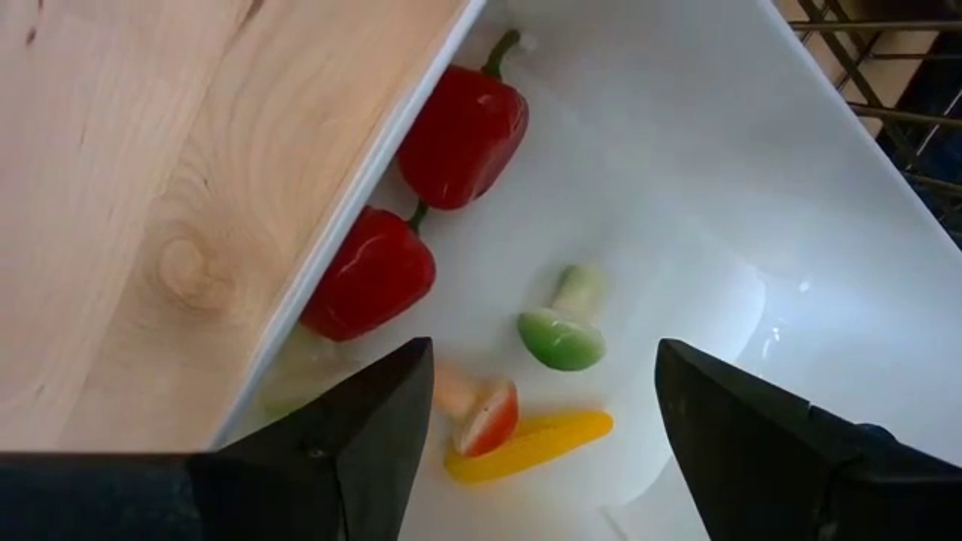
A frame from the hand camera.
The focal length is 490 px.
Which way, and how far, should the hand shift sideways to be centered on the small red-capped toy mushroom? Left: 1.3 cm
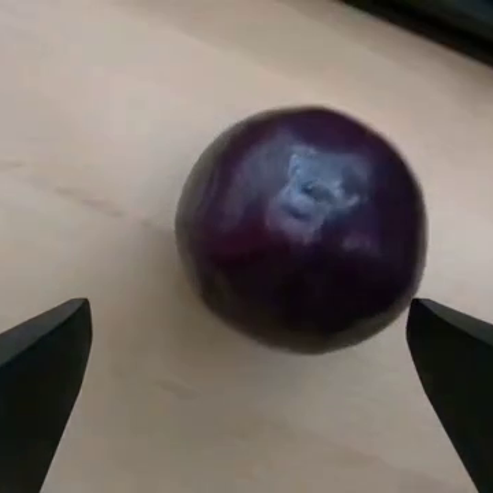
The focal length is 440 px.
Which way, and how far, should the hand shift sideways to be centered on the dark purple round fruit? Right: 1.0 cm
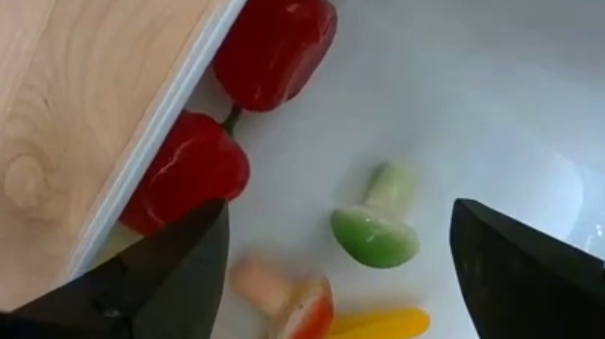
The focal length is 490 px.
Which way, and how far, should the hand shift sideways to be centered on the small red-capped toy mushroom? Left: 0.5 cm
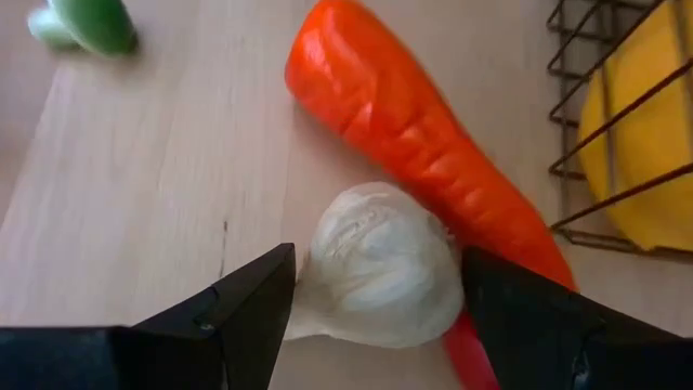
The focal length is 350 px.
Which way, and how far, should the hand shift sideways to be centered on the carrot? Left: 0.7 cm
